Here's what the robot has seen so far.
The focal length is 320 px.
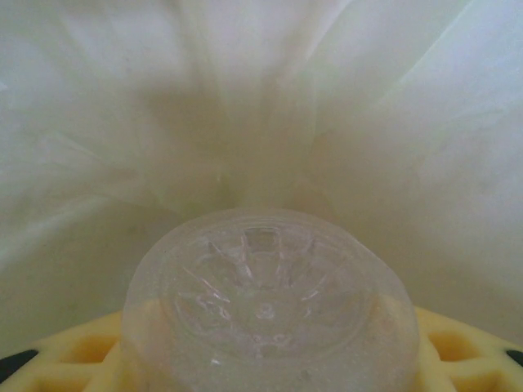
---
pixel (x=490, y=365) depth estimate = 6 cm
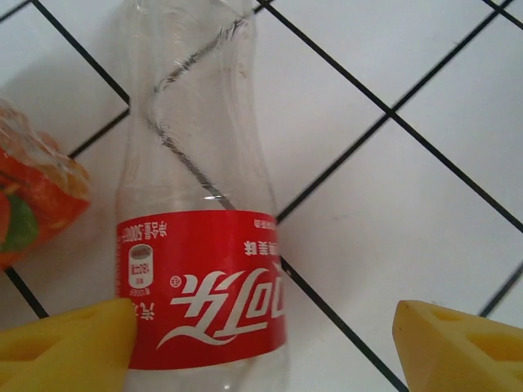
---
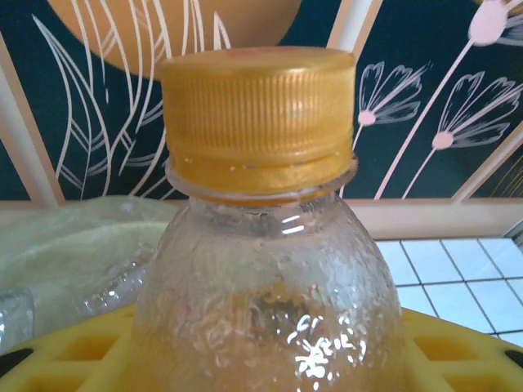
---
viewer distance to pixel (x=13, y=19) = 28 cm
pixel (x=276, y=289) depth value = 7 cm
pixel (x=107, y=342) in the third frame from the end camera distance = 7 cm
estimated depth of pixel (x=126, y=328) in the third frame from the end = 7 cm
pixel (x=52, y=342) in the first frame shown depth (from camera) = 7 cm
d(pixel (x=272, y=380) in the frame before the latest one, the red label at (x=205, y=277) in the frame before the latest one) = 8 cm
